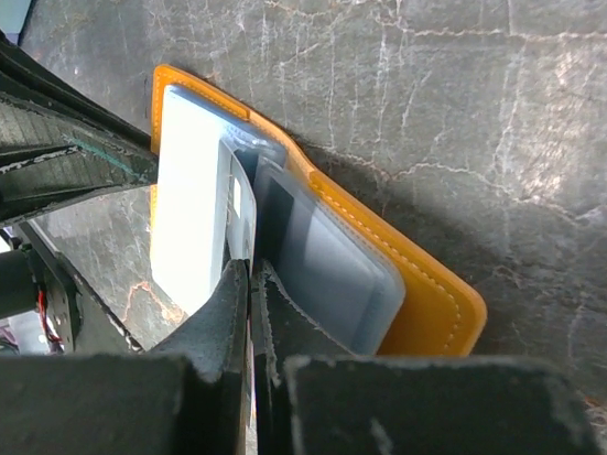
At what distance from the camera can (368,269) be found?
0.118 m

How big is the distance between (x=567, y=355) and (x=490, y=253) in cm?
2.5

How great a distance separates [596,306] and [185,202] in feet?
0.451

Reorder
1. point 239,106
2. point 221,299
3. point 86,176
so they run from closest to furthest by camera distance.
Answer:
point 221,299
point 239,106
point 86,176

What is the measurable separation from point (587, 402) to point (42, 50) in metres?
0.371

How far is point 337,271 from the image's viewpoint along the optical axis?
0.411 feet

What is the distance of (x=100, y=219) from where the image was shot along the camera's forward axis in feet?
0.996

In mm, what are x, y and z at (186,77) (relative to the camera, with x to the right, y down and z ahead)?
(-46, -59, 183)

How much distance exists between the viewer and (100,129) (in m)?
0.186

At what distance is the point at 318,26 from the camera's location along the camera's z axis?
0.132 m

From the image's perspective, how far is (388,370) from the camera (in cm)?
3.5

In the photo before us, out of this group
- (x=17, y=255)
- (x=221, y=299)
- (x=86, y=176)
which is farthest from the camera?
(x=17, y=255)

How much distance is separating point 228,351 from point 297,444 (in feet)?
0.159

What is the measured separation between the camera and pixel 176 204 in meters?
0.192

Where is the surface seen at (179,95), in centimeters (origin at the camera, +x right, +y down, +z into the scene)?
(-4.8, -5.1, 17.9)

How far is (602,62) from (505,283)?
4.7 cm

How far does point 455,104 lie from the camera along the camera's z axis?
0.356 feet

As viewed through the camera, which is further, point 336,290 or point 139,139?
point 139,139

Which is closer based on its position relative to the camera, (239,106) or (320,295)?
(320,295)

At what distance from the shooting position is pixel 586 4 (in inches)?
3.43

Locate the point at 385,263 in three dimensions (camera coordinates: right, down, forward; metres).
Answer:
(0.019, 0.009, 0.118)

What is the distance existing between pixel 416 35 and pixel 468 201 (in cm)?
4.0

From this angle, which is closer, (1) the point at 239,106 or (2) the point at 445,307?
(2) the point at 445,307
